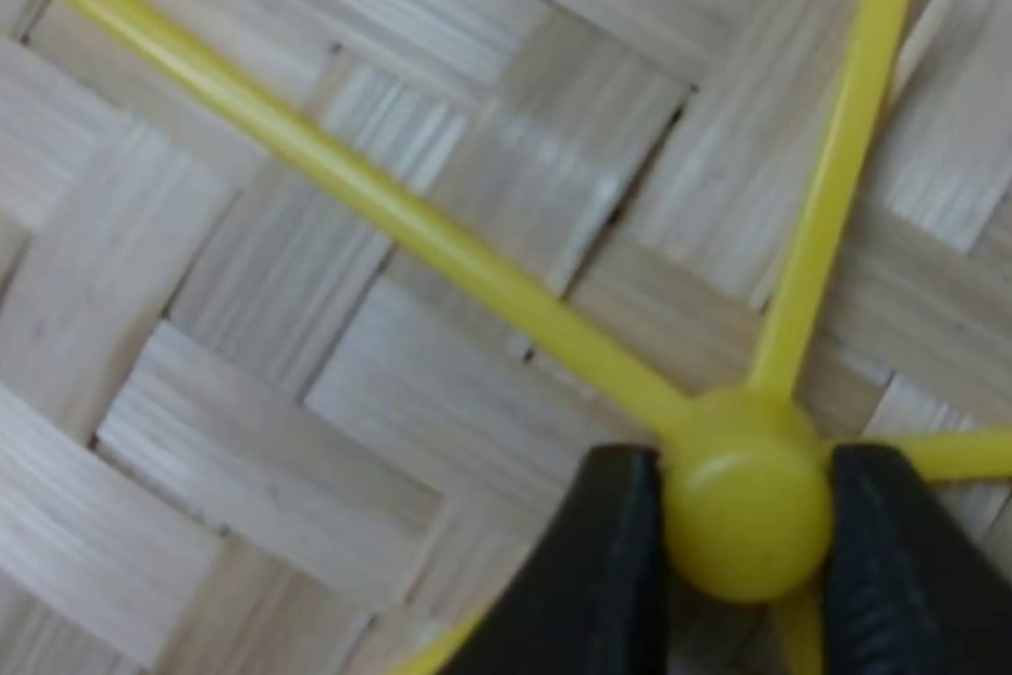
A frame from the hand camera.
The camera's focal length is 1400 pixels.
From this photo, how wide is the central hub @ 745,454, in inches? My estimate is 0.5 in.
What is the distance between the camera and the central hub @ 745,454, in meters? It's roughly 0.108 m from the lens.
